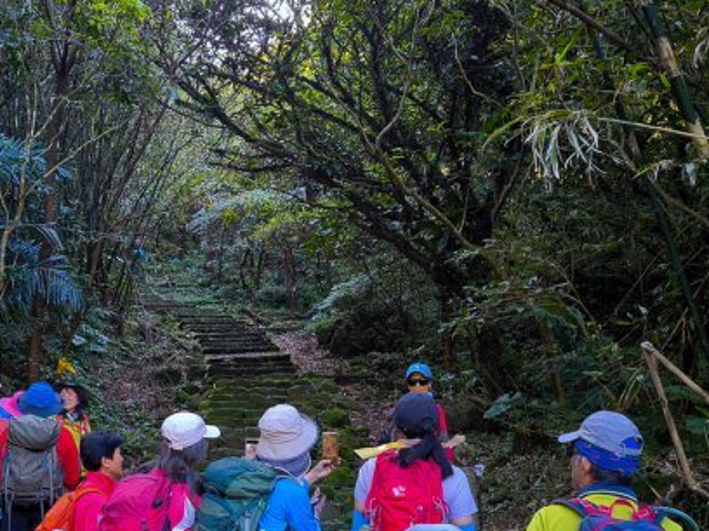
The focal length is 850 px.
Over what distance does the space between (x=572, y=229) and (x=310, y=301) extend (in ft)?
51.1

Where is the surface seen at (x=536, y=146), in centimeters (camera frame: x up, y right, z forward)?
(59, 90, 434)

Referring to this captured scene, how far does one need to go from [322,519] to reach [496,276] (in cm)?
282

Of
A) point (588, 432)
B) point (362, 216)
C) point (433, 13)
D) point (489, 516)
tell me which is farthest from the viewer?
point (362, 216)

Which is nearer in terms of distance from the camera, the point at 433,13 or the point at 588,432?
the point at 588,432

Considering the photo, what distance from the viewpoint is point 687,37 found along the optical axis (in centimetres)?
555

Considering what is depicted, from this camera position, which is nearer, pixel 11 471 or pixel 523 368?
pixel 11 471

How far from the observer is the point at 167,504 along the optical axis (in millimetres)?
3450

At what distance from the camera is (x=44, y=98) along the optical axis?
416 inches

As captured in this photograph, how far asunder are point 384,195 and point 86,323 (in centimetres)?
572

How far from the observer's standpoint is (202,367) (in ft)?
45.2

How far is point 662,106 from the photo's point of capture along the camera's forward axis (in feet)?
17.9

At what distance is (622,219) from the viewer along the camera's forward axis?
7144 millimetres

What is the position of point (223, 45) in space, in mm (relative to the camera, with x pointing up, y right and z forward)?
(2921, -1750, 11405)

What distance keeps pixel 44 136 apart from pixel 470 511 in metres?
9.03

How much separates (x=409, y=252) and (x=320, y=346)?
6654 millimetres

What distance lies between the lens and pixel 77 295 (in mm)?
9988

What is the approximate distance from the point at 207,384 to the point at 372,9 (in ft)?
19.6

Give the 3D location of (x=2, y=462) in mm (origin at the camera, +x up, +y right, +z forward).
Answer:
(-1270, -2266, 5336)

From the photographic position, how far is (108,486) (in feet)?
13.1

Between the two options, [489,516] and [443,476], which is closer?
[443,476]

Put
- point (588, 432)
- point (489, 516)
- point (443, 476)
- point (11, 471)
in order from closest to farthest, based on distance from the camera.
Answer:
point (588, 432)
point (443, 476)
point (11, 471)
point (489, 516)

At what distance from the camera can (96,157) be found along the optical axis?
1373cm
